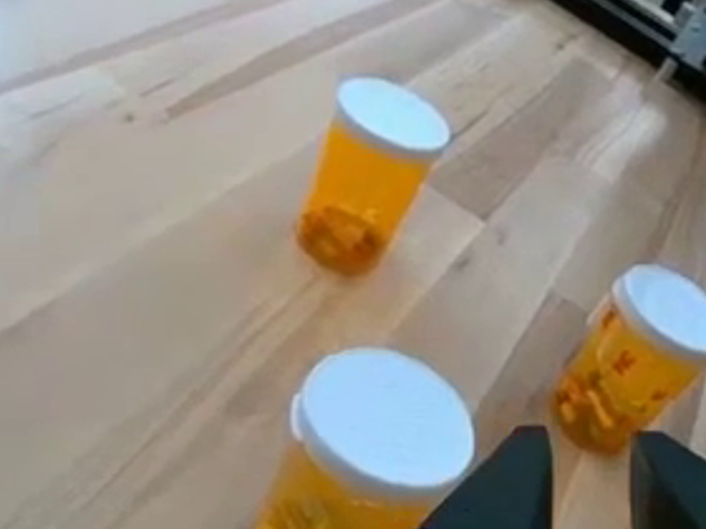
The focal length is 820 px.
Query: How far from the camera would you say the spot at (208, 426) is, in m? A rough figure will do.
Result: ~0.27 meters.
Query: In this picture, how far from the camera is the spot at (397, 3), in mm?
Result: ~588 millimeters.
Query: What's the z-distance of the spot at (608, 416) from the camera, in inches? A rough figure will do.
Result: ~12 inches.
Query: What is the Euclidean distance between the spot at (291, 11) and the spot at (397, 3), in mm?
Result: ~102 millimeters.
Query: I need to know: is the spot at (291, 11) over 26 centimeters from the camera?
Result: Yes.
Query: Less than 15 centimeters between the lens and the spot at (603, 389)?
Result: No.
